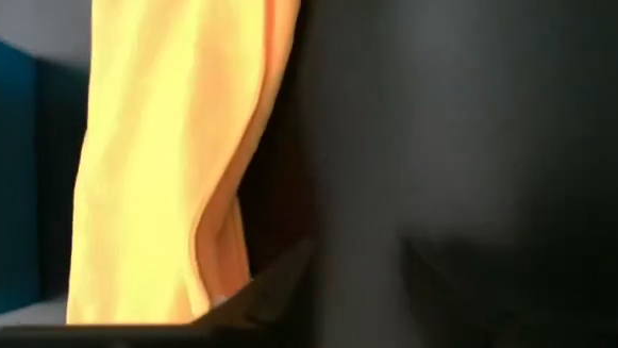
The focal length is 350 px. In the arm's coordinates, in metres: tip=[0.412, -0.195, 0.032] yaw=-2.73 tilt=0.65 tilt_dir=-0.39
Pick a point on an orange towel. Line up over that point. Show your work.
Orange towel: pixel (146, 243)
Where the gripper would land: (397, 248)
Error right in the picture ≈ -0.158 m
Error up in the picture ≈ -0.001 m
Picture right, in the arm's axes = (cos(yaw), sin(yaw)) = (cos(-2.73), sin(-2.73)) = (-0.916, -0.400)
Picture up, in the arm's axes = (-sin(yaw), cos(yaw)) = (0.400, -0.916)
Move = error right * picture right + error up * picture up = -0.158 * (-0.916, -0.400) + (-0.001) * (0.400, -0.916) = (0.144, 0.064) m
Goal = tip + move = (0.412, -0.195) + (0.144, 0.064) = (0.556, -0.131) m
Length of the move = sqrt(0.144^2 + 0.064^2) = 0.158 m
Lined up before the move (within 0.02 m)? 0.158 >= 0.02, so no
